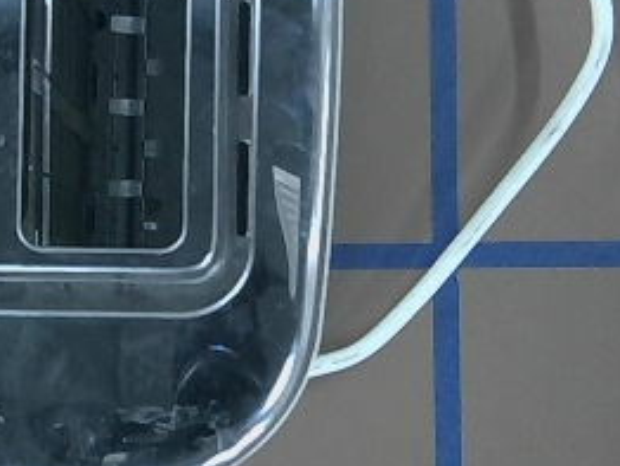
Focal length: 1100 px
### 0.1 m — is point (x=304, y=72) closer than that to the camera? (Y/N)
N

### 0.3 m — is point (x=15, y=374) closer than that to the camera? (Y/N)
Y

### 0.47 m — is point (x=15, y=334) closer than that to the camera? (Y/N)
Y

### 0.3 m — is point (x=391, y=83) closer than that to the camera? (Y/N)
N

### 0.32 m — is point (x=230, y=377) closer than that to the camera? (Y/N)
Y

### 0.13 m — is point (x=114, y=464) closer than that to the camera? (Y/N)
N

